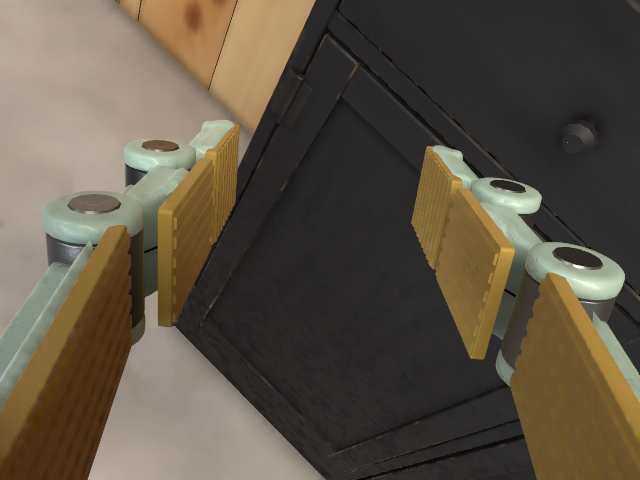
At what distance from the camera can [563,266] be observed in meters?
0.124

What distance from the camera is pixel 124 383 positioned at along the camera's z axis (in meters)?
1.064

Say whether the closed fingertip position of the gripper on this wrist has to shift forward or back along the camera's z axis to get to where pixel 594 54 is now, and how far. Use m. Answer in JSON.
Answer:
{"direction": "forward", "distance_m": 0.180}

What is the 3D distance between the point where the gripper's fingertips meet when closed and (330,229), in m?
0.472

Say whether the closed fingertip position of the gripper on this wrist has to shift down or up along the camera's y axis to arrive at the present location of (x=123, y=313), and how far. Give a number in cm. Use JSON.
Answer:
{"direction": "down", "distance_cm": 3.1}

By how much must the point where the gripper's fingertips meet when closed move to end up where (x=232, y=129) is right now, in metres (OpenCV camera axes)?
(-0.034, -0.024, 0.004)

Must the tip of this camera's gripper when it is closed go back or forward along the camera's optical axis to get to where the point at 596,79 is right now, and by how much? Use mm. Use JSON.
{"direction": "forward", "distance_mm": 189}

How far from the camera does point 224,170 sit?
0.189 meters

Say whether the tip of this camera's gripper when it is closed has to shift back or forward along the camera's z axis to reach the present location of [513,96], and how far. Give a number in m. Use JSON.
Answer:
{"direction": "forward", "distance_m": 0.232}

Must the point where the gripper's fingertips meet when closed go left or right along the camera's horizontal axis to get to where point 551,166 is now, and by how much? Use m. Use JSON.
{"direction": "right", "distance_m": 0.178}

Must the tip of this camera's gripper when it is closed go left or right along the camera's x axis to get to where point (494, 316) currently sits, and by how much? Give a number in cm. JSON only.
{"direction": "right", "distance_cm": 4.0}

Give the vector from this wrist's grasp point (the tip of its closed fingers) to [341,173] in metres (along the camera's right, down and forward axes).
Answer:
(0.020, -0.055, 0.406)

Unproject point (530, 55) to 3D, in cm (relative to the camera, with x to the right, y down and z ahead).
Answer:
(15.1, -13.2, 40.6)

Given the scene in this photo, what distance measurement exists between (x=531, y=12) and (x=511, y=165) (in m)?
0.123

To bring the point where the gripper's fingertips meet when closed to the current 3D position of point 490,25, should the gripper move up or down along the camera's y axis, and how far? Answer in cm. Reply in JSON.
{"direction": "up", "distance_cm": 14.0}

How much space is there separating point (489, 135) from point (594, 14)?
120mm

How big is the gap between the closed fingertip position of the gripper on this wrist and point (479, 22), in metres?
0.283

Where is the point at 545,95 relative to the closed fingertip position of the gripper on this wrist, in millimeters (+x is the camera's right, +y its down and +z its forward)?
(162, -90, 216)

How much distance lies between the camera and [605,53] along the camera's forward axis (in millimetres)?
375

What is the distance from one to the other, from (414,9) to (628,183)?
0.207 meters
